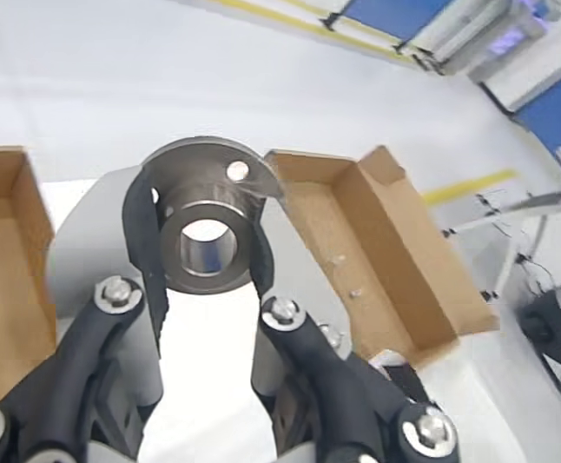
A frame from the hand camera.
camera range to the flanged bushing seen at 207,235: 13.5 cm
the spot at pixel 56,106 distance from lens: 121.9 cm
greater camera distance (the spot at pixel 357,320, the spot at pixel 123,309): The spot at pixel 357,320
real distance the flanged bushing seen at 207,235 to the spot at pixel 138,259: 3.6 cm
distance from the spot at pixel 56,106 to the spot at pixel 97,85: 23.0 cm
